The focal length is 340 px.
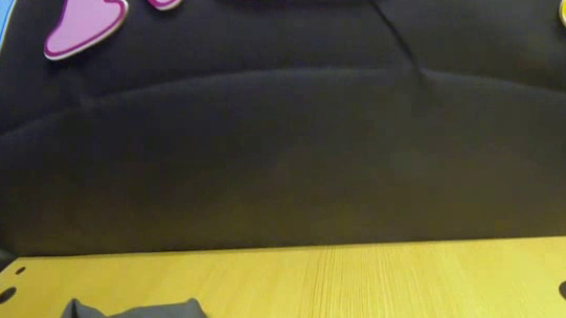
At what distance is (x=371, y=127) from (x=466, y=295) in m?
0.201

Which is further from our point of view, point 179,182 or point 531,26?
point 179,182

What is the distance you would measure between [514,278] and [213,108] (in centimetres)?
35.3

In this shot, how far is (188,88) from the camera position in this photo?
1.006 ft

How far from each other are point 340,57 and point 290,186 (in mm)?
153

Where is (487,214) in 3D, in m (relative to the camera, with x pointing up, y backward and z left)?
(-0.060, -0.320, -0.225)

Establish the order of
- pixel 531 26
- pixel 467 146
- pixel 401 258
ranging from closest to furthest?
pixel 531 26, pixel 467 146, pixel 401 258

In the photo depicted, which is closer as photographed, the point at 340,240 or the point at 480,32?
the point at 480,32

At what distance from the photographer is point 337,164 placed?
323 millimetres

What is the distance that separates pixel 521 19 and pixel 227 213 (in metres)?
0.372

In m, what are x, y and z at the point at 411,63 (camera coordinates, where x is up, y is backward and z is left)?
(0.099, -0.266, -0.101)

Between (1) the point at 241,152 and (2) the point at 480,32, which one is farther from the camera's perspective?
(1) the point at 241,152

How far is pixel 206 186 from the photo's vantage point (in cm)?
35.9

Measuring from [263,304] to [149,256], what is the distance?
212 mm

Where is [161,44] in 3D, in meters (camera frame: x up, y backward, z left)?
(0.129, -0.289, 0.118)

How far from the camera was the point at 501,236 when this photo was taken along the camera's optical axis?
330 millimetres

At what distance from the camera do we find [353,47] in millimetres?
269

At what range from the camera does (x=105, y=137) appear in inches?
13.50

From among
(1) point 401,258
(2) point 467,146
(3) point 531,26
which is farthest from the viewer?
(1) point 401,258

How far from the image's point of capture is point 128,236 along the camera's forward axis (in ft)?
1.372

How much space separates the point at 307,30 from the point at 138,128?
7.61 inches

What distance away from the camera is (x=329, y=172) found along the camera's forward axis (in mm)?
330

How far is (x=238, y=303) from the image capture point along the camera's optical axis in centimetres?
30.2
